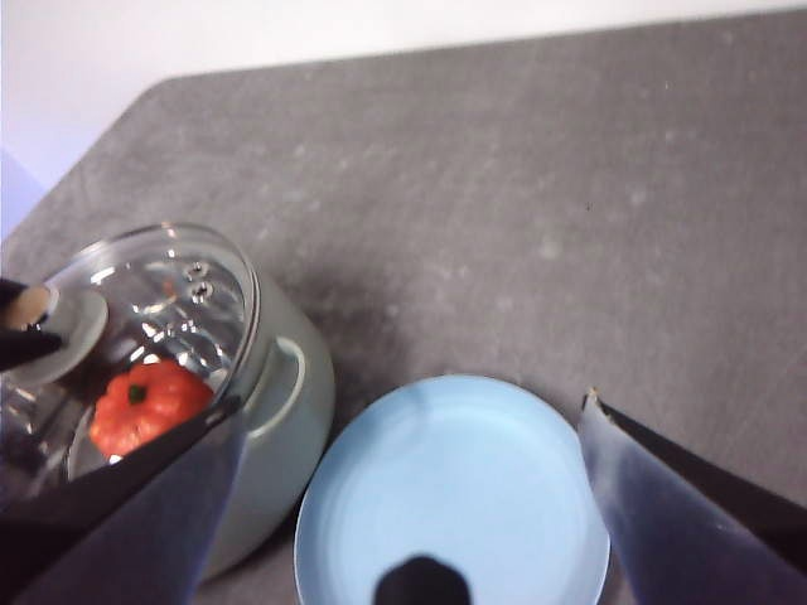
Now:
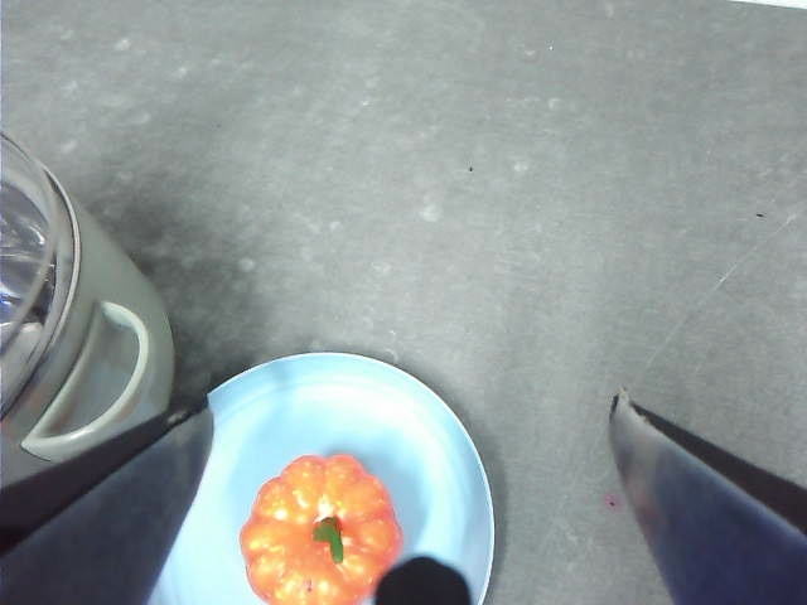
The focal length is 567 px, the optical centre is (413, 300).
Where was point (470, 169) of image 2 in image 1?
[588, 207]
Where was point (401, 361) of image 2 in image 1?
[524, 382]
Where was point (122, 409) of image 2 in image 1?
[286, 414]
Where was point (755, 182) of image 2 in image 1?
out of view
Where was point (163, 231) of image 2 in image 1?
[329, 290]
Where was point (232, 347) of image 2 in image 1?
[381, 378]
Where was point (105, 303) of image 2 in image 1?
[277, 335]
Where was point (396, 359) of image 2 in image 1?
[520, 381]
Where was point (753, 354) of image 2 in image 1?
out of view
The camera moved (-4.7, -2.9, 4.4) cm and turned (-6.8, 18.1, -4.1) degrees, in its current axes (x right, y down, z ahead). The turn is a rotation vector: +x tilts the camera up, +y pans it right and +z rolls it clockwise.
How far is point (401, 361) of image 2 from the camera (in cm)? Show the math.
Match in image 1: (524, 382)
Lens distortion: small
With the camera's turn undone = (524, 382) rotated by (6.8, -18.1, 4.1) degrees = (339, 314)
Shift in x = 339 - 401 = -62 px
Pixels from centre = 339 - 413 = -74 px
Depth = (focal length * move right - pixels from centre * move ahead) / shift = (567 * (-4.7) - (-74) * 4.4) / (-62) = (-2664.9 - (-325.6)) / (-62) = -2339.3 / (-62) = 37.7 cm
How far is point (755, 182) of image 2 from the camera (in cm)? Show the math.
Match in image 1: out of view, so can't triangulate
Estimated depth: about 45.1 cm
